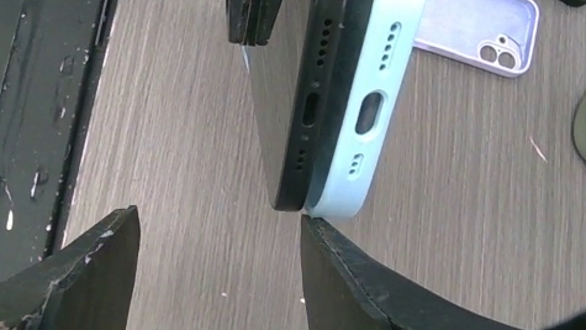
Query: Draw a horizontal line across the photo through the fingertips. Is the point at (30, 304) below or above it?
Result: below
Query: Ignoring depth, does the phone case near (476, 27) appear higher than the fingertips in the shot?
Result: yes
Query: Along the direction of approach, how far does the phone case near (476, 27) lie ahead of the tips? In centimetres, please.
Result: 30.7 cm
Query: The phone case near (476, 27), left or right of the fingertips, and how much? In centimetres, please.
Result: right: 22.1 cm
